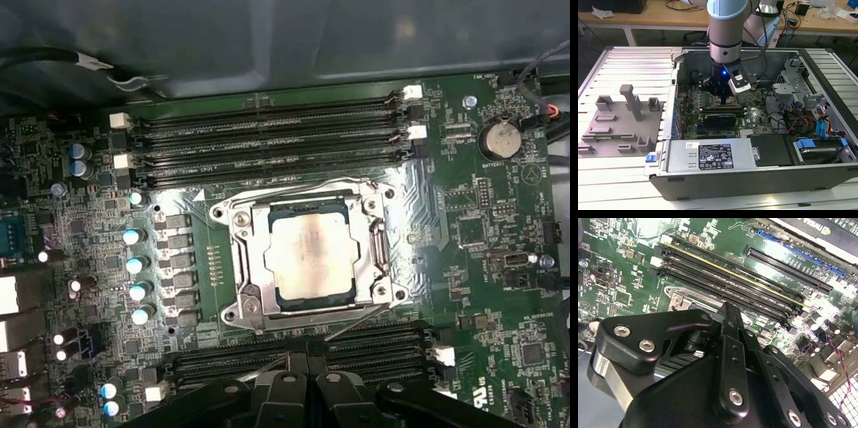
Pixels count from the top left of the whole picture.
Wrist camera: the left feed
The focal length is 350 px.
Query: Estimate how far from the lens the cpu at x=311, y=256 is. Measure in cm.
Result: 18.7 cm
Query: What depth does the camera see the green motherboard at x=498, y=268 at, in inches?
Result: 7.9 in
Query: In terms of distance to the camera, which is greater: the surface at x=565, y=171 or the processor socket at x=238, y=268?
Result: the surface at x=565, y=171
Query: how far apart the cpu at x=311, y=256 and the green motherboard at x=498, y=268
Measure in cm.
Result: 11.0 cm
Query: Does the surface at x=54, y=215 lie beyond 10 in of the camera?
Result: no
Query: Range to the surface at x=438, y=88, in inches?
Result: 7.8 in
